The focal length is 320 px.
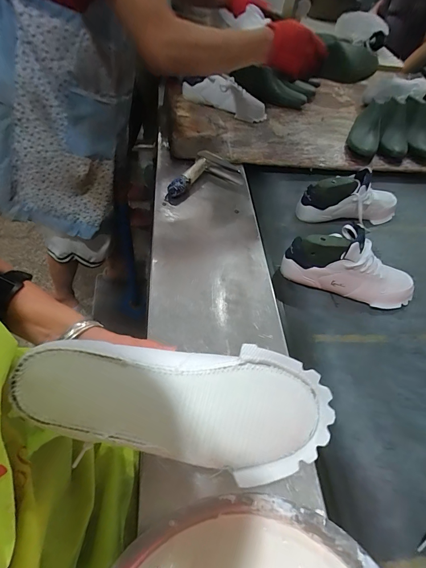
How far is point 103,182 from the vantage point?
88.2 centimetres

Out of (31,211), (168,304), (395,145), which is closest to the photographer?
(168,304)

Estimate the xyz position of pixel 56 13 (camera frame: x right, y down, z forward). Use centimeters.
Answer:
(-29.9, -51.7, 61.7)

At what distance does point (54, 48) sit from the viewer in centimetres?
65.5

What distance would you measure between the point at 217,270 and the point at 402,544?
0.519 m

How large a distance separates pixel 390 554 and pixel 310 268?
454mm

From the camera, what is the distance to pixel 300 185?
93.4 cm

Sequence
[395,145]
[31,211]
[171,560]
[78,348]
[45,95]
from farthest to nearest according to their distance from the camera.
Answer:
[395,145]
[31,211]
[45,95]
[171,560]
[78,348]

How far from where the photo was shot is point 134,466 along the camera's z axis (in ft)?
1.421

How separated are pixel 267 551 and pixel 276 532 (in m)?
0.019

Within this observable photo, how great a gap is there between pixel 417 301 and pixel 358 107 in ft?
2.863

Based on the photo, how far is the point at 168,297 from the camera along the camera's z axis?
61.9 cm

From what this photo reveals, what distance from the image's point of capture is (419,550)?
0.431 meters

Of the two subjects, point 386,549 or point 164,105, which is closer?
point 386,549

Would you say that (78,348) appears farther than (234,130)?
No

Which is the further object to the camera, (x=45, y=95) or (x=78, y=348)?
(x=45, y=95)

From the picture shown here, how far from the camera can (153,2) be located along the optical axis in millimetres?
547

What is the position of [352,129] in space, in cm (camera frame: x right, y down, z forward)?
(45.7, -50.7, 106.0)

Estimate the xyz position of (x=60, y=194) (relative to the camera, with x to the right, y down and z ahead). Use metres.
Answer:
(-0.404, -0.236, 0.857)

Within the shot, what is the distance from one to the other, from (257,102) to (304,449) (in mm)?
1077

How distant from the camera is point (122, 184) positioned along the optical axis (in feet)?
3.773

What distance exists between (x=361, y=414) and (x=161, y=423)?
398mm

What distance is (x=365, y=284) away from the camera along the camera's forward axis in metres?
0.663
